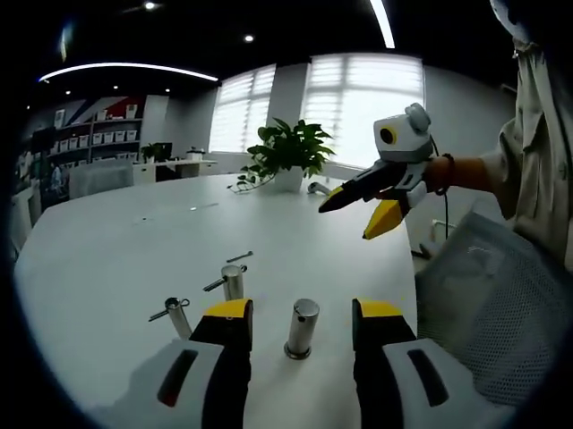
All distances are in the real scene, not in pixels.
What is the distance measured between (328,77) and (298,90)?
507 mm

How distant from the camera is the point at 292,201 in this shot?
2.369ft

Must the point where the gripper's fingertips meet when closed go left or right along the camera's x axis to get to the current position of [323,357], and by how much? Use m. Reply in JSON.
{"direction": "right", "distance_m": 0.020}

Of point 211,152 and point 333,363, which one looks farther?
point 211,152

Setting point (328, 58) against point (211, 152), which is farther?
point (211, 152)

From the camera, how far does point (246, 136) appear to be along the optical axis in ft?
10.432

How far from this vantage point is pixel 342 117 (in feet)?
7.461

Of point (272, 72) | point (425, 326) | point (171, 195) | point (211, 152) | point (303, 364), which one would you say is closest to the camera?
point (303, 364)

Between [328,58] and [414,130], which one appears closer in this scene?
[414,130]

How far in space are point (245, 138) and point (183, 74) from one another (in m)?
2.750

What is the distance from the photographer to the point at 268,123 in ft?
9.233

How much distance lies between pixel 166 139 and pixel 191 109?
3.564 ft

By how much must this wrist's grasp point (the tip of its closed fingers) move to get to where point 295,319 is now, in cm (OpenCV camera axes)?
(-0.7, 1.7, 1.2)

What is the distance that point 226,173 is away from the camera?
3.518 m

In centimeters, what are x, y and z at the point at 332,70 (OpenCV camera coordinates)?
(49.5, -219.8, 214.6)

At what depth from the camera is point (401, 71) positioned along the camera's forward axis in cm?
167.9

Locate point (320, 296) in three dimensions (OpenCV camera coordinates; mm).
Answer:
(28, 104, 235)

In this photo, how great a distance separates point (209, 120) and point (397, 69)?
392.3cm

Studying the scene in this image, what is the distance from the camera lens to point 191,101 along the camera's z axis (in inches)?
155.00

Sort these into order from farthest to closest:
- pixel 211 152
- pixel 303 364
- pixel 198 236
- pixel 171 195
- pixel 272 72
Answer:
pixel 211 152
pixel 272 72
pixel 171 195
pixel 198 236
pixel 303 364

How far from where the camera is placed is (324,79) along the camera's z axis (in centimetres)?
224.7

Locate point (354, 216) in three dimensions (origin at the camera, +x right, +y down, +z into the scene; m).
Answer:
(0.192, -0.005, 0.633)

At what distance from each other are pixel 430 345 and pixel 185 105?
244.17 inches

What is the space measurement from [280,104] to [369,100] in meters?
1.390

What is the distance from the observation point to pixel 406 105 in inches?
71.05

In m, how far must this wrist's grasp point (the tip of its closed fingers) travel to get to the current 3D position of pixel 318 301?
0.121

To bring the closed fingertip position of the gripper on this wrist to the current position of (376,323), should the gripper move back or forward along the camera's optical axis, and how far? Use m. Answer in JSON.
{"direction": "back", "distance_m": 0.037}
